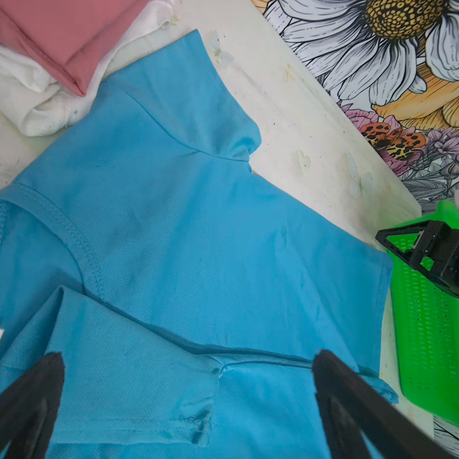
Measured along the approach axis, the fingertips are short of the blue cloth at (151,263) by 12.7 centimeters.
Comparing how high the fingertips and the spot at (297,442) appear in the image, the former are higher.
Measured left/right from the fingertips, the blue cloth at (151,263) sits 3.5 centimeters to the left.
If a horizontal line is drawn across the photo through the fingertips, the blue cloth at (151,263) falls above it.
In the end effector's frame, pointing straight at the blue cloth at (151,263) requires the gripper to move down.
